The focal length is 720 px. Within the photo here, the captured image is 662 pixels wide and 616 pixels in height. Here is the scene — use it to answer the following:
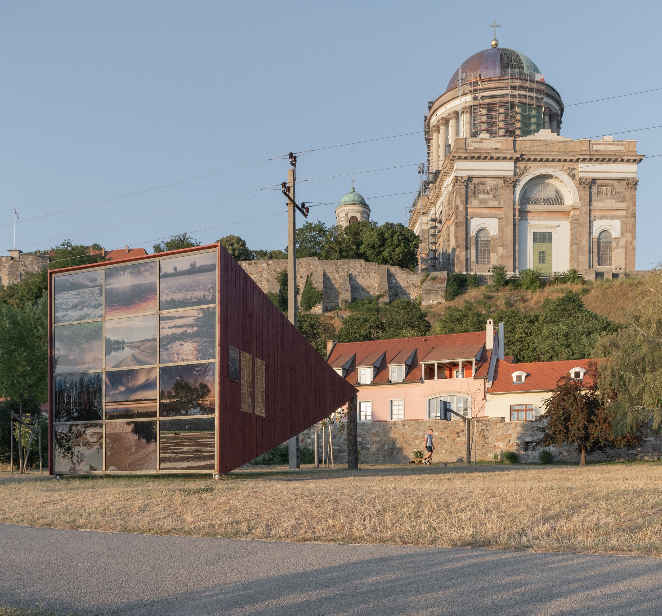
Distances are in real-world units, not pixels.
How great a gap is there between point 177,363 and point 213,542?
8.17 metres

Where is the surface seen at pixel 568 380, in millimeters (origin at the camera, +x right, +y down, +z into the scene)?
(11267, 3428, 34125)

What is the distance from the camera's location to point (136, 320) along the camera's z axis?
55.0 feet

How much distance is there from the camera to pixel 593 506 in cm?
1095

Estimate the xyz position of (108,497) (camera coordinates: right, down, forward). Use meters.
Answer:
(-3.88, 3.31, 12.52)

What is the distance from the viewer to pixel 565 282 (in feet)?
229

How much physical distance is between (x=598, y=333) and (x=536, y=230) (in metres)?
26.6

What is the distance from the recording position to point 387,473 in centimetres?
2106

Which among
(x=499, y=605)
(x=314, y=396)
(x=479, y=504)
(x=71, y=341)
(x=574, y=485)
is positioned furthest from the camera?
(x=314, y=396)

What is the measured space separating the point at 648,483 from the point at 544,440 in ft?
62.4

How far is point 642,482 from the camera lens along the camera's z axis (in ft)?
49.7

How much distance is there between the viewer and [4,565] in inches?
288

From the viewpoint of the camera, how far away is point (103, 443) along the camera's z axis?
1694 cm

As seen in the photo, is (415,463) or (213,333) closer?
(213,333)

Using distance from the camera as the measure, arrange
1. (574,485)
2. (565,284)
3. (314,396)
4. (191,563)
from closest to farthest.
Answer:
1. (191,563)
2. (574,485)
3. (314,396)
4. (565,284)

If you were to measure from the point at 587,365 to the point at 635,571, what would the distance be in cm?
3106

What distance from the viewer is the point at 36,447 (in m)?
31.2

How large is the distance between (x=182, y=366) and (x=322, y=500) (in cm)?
577

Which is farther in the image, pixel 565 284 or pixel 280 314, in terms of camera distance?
pixel 565 284

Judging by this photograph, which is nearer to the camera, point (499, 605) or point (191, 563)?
point (499, 605)

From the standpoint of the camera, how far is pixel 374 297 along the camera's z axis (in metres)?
75.9

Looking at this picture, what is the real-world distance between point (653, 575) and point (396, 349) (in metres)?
40.6

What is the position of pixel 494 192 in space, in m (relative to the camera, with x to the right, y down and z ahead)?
(17.05, -12.00, 74.75)
